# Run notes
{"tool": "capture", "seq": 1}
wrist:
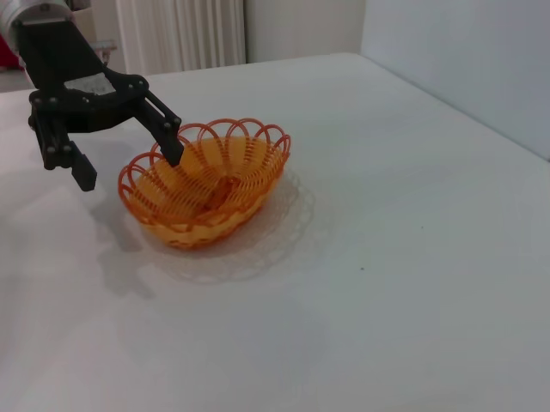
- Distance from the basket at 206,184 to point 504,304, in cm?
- 26.0 centimeters
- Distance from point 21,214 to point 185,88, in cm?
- 32.2 centimeters
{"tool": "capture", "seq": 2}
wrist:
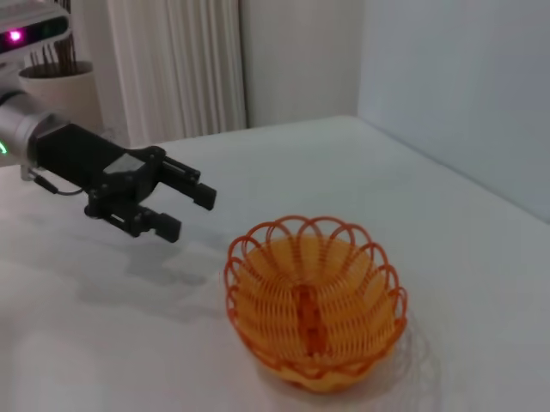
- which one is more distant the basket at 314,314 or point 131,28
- point 131,28
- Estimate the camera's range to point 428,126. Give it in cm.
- 67.1 centimeters
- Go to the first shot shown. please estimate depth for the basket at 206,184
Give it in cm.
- 46.8 centimeters
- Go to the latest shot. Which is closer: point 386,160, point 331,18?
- point 386,160
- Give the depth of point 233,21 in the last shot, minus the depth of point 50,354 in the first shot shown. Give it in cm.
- 132.8 centimeters
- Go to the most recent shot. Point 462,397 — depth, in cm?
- 32.7 centimeters
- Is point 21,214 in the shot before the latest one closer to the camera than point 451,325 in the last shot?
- no
